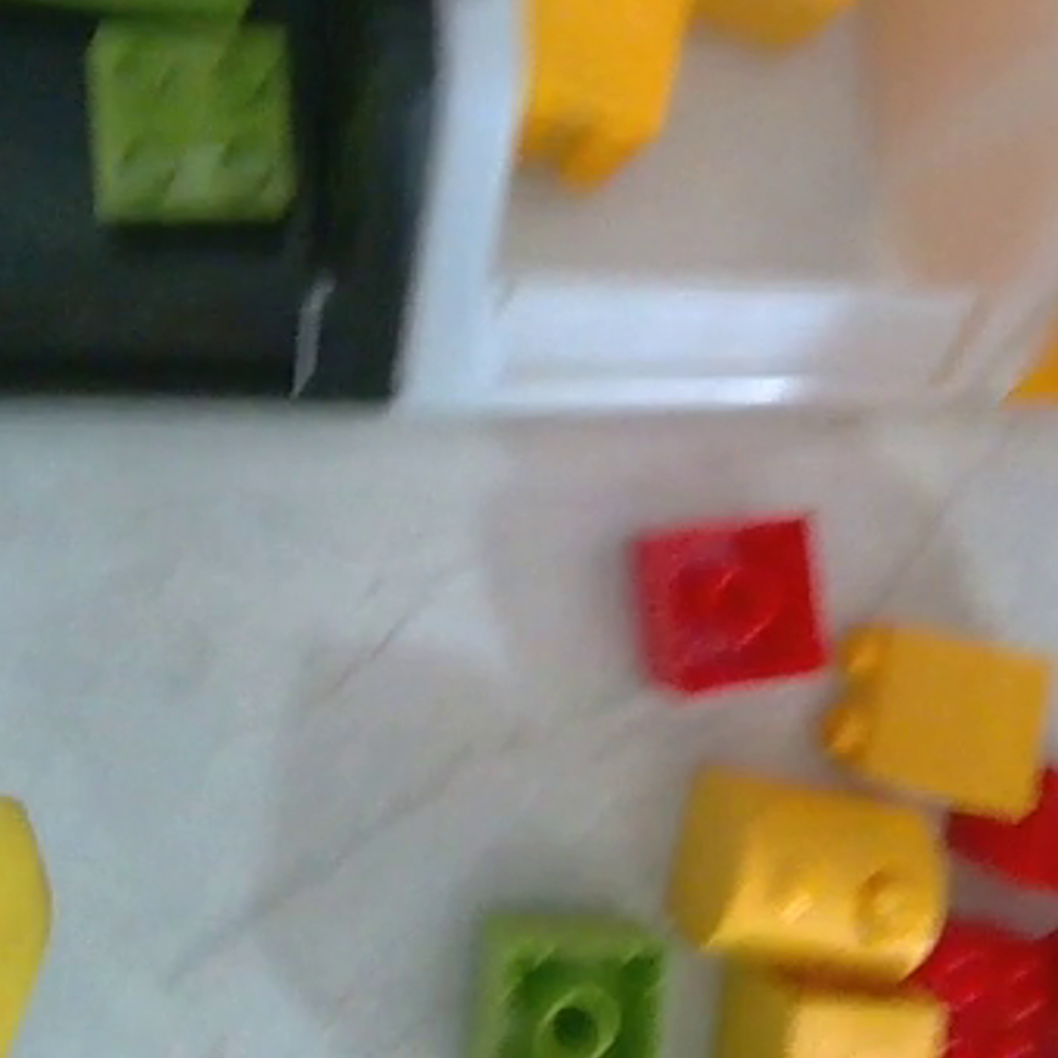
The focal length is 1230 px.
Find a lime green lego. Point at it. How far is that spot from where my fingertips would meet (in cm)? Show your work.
Where the fingertips would meet: at (652, 858), depth ~ 9.3 cm
Lime green lego: at (574, 984), depth ~ 21.8 cm
Ahead = object depth - fingertip depth = 21.8 - 9.3 = 12.5 cm
Right of the fingertips ~ -1.3 cm
Down from the fingertips ~ 7.0 cm
Distance = sqrt(ahead**2 + right**2 + down**2) = sqrt(12.5**2 + (-1.3)**2 + 7.0**2) = 14.4 cm
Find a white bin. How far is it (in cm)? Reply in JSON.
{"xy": [863, 219], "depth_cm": 27.5}
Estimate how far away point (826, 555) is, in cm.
26.5
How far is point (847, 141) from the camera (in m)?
0.275
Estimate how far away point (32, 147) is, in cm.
21.9
